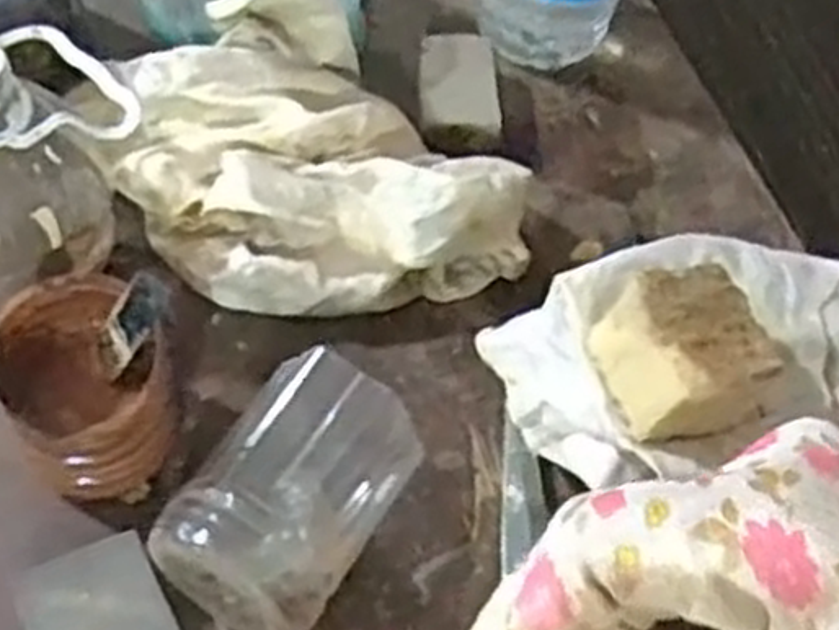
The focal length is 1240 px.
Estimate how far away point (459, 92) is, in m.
0.564
